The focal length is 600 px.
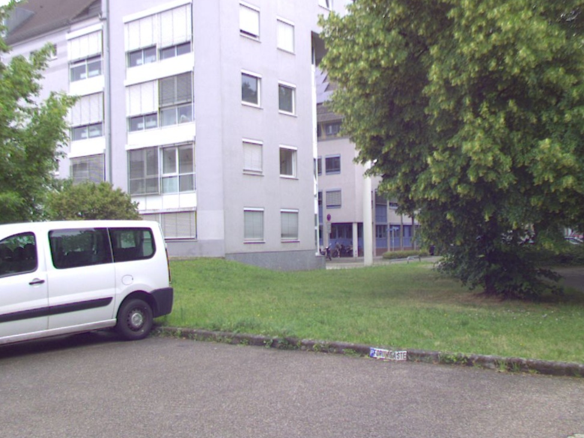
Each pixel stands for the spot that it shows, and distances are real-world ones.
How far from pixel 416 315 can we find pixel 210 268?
448 inches

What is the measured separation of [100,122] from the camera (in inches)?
1189

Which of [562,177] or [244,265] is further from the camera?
[244,265]

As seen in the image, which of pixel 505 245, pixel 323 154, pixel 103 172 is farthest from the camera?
pixel 323 154

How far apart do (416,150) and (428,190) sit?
1107 mm

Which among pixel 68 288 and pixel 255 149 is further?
pixel 255 149

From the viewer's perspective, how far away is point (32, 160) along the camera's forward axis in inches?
615

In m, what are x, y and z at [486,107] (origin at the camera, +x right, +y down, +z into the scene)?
(3.53, -1.96, 10.99)

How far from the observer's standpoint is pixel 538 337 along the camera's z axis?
8.09 meters

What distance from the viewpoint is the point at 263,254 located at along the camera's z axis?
27.8 m

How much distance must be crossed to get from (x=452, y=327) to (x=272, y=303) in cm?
556

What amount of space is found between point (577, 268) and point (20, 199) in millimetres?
21952

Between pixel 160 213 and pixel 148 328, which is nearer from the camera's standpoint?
pixel 148 328

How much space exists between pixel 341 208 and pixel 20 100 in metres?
39.4

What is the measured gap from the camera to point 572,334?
8.19 metres

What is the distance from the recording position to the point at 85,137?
3081cm

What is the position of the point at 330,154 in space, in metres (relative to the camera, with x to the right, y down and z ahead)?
(3.50, -5.67, 54.55)

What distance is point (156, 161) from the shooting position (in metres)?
28.1

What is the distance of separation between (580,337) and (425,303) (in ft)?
16.8

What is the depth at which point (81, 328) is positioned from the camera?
8870 millimetres

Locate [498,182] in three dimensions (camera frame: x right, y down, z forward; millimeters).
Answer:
(3891, -663, 11386)

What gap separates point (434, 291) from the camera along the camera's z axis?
16.5 metres

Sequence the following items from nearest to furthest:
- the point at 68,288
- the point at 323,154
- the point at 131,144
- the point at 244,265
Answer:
the point at 68,288 → the point at 244,265 → the point at 131,144 → the point at 323,154
